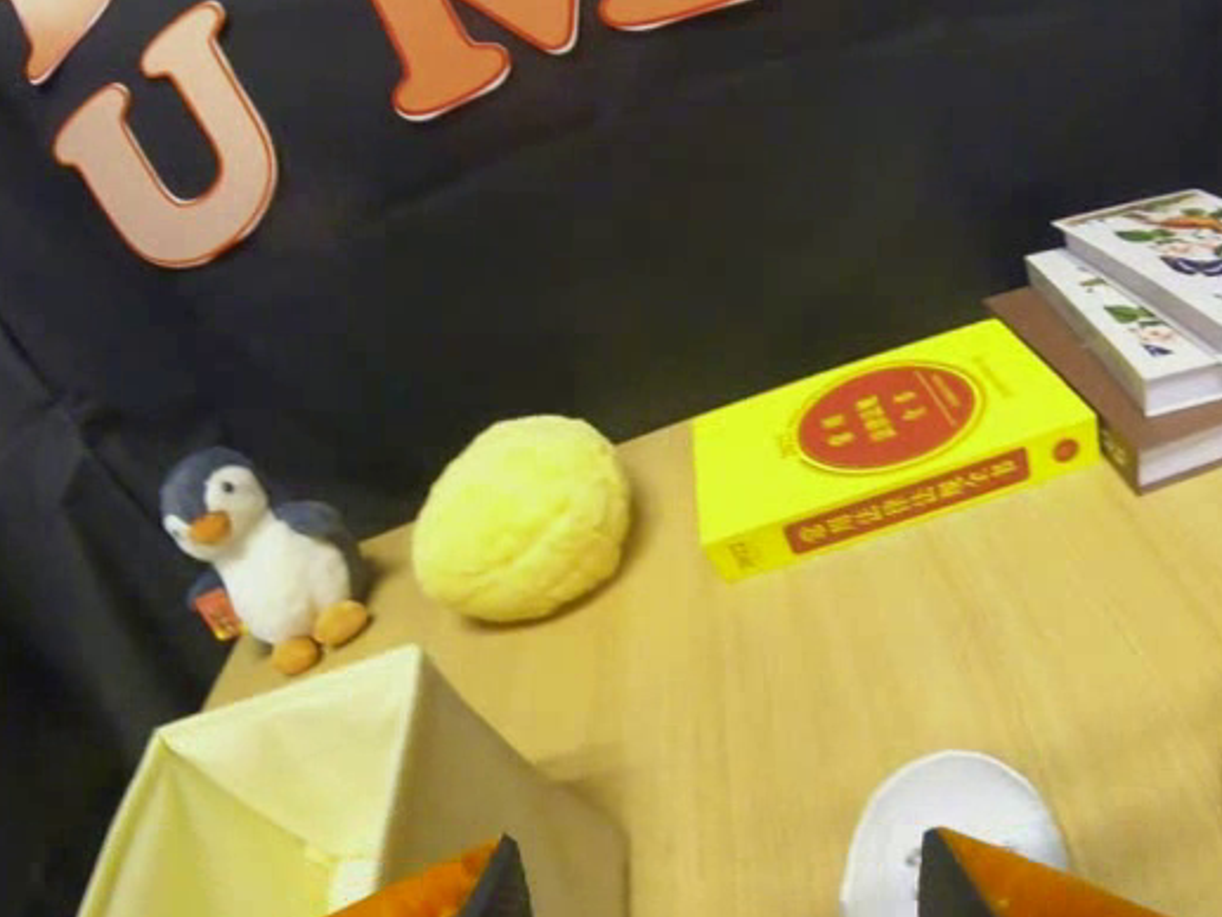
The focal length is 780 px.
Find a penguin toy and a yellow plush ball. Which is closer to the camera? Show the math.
Penguin toy: at (273, 547), depth ≈ 60.6 cm
Yellow plush ball: at (525, 518), depth ≈ 51.0 cm
Compare the depths: 51.0 < 60.6
Answer: yellow plush ball
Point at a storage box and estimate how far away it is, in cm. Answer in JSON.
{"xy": [315, 790], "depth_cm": 33.9}
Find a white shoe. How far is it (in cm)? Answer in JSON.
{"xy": [956, 790], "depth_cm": 27.7}
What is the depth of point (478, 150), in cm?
64.6
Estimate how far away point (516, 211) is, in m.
0.689
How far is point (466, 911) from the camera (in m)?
0.113
